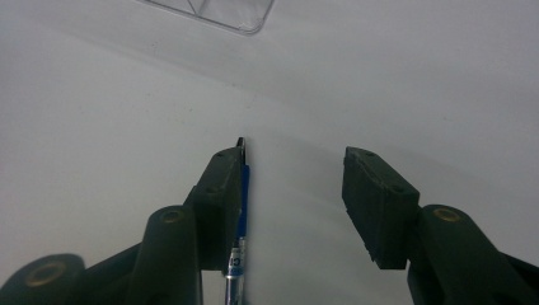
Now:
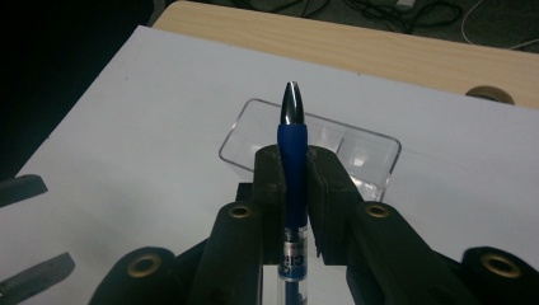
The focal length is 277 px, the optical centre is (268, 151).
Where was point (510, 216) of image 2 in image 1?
out of view
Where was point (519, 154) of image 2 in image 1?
out of view
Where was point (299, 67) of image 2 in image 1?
out of view
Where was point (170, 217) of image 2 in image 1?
out of view
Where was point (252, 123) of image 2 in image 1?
out of view
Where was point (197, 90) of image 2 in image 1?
out of view
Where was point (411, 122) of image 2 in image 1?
out of view
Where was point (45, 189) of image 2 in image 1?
out of view
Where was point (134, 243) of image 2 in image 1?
out of view
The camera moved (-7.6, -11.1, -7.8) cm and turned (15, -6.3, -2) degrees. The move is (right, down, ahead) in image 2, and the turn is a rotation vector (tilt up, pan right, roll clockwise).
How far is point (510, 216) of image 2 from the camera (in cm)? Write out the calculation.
Same point in image 1: out of view, so can't triangulate
Depth ≈ 24.5 cm
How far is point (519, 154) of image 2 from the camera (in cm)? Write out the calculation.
Same point in image 1: out of view, so can't triangulate
Depth ≈ 26.5 cm
